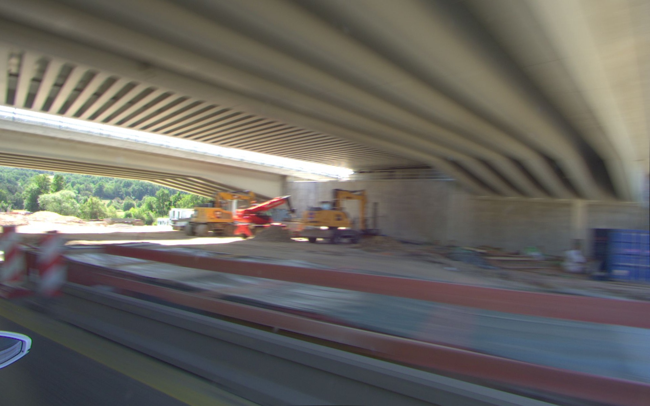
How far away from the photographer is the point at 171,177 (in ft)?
117

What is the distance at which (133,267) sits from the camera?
25.7 ft

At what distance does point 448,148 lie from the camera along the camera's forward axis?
1806 centimetres

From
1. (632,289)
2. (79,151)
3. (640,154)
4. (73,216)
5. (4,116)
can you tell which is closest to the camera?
(632,289)

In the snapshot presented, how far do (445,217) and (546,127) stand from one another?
15613 millimetres

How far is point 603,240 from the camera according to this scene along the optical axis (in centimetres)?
1782

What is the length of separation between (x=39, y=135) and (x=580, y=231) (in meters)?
38.7

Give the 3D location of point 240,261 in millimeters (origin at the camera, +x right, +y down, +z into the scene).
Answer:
(-2340, 1385, 9171)

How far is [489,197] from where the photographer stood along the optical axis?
2684cm

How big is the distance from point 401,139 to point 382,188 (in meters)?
17.3

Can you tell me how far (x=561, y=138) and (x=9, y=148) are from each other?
110ft

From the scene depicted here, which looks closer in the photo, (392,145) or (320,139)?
(392,145)

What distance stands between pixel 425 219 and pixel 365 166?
26.9 feet

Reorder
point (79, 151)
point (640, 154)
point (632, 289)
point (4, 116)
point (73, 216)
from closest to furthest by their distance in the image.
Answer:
point (632, 289) < point (640, 154) < point (4, 116) < point (79, 151) < point (73, 216)

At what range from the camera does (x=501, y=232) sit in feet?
86.3

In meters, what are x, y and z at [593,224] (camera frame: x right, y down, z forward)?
(18.84, 1.05, 23.36)

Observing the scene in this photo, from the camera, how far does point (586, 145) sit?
61.7 feet

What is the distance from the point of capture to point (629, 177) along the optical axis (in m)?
17.9

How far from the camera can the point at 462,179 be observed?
76.4ft

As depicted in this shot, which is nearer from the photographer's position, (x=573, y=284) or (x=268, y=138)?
(x=573, y=284)

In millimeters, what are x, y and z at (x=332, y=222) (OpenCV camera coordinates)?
(530, 944, 23850)

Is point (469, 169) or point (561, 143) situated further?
point (469, 169)

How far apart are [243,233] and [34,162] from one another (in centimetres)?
1817
